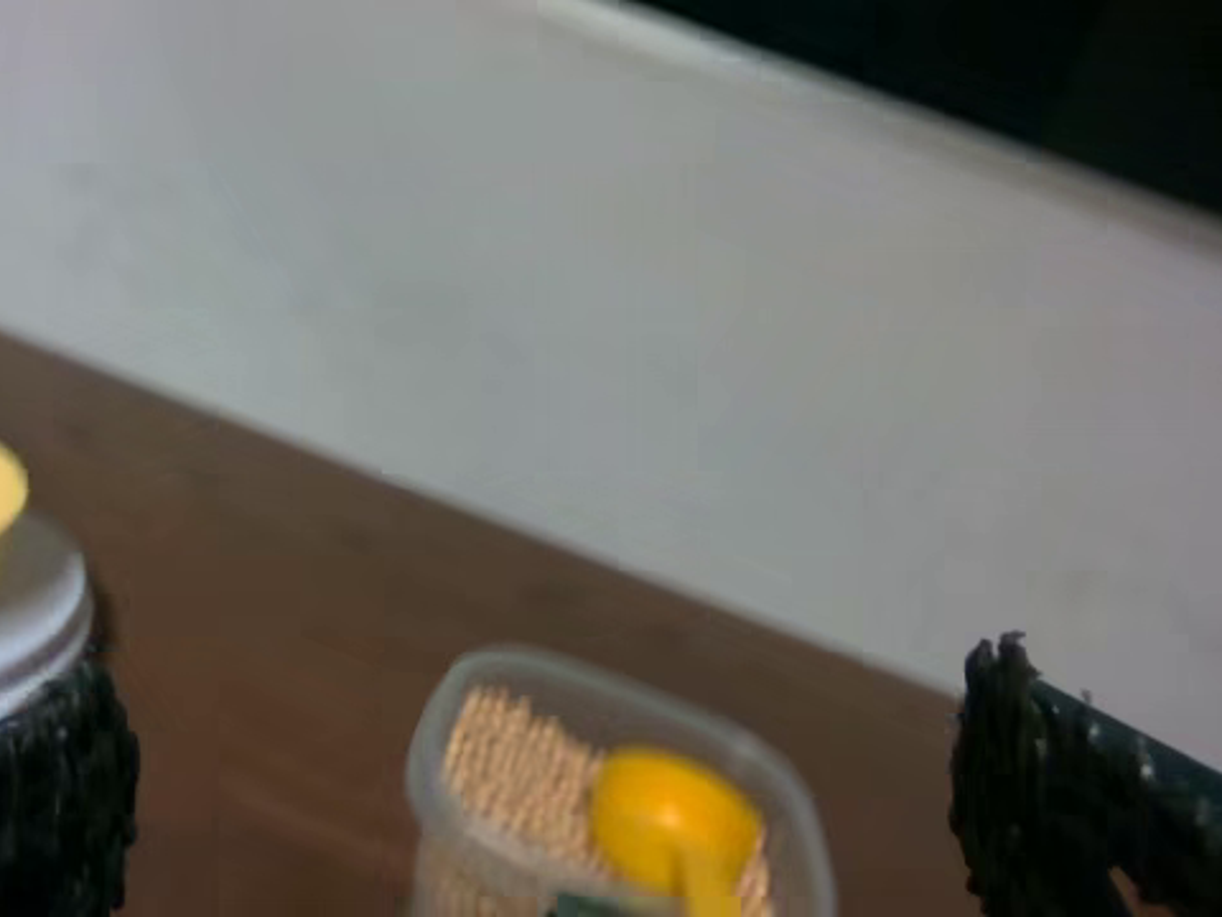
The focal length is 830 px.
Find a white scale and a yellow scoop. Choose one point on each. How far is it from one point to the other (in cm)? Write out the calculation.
White scale: at (14, 645), depth ≈ 31.9 cm
Yellow scoop: at (675, 824), depth ≈ 30.4 cm
Offset in the image plane ≈ 26.2 cm
Depth offset = 31.9 - 30.4 = 1.5 cm
Straight-line distance = √(offset in the image plane² + depth offset²) = √(26.2² + 1.5²) = 26.2 cm
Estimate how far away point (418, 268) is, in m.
0.604
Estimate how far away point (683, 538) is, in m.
0.655
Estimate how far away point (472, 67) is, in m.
0.560
